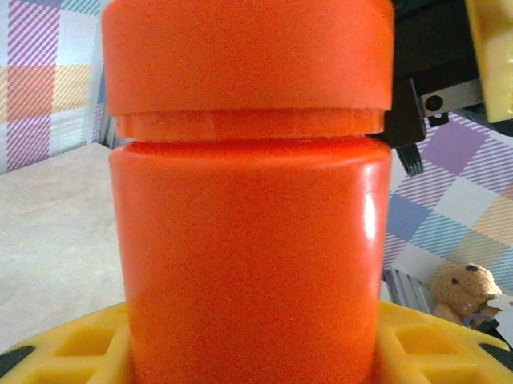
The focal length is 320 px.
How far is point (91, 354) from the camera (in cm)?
7.0
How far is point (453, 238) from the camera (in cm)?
67.8
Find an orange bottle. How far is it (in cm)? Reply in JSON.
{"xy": [250, 182], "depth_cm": 4.6}
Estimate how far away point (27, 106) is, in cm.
51.1
